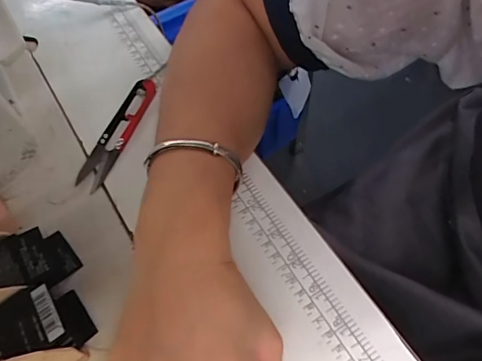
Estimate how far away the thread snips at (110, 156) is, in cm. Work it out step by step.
Edges: (156, 85), (90, 193)
True size ≈ 10.2 cm
Size in pixels = √((156 − 90)² + (193 − 85)²) = 127 px
Focal length ≈ 430 px
Distance from the camera = focal length × true size / size in pixels = 430 × 10.2 / 127 = 34.5 cm
